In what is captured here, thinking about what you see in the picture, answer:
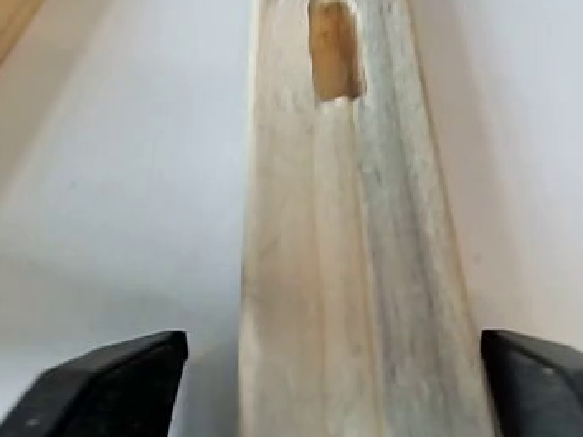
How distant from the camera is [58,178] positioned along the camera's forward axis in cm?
13.9

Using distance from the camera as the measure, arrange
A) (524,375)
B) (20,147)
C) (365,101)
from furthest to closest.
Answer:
1. (20,147)
2. (365,101)
3. (524,375)

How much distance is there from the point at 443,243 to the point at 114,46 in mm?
124

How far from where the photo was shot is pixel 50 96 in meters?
0.159

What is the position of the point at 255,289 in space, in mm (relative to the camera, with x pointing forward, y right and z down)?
(91, -7, 13)

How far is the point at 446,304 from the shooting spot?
0.278 ft

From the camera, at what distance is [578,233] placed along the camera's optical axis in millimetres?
113

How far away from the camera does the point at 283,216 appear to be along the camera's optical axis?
0.324ft

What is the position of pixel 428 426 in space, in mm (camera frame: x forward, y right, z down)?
(72, 21, 32)

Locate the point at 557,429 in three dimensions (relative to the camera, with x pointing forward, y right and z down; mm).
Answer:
(63, 37, 29)

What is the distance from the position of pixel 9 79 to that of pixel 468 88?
13.1cm

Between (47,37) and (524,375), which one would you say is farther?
(47,37)

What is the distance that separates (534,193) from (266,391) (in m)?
0.084

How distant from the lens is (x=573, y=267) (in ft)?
0.352

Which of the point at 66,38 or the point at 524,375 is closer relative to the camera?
the point at 524,375

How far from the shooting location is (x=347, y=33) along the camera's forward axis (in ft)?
0.411

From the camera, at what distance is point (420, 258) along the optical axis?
9.0 centimetres

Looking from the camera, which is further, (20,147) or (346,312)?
(20,147)

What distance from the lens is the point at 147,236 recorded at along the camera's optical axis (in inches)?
4.91

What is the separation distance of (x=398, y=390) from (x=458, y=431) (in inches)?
0.44

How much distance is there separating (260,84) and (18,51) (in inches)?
3.71

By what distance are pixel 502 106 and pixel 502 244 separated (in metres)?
0.046

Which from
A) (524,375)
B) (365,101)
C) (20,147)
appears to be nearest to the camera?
(524,375)
